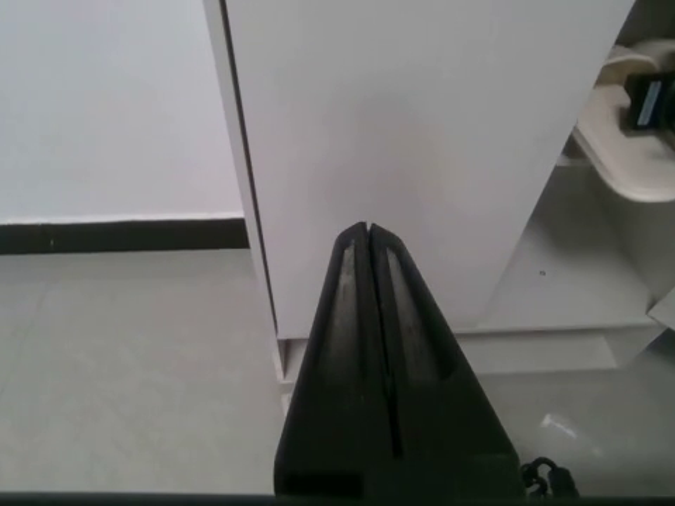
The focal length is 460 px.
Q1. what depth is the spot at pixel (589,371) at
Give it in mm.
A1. 553 millimetres

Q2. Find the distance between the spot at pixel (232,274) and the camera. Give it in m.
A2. 0.61 metres

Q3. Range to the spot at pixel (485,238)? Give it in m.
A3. 0.35 metres

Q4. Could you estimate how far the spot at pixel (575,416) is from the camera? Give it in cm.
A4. 52 centimetres

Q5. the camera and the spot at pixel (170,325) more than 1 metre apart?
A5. no

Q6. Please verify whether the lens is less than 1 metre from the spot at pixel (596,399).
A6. yes

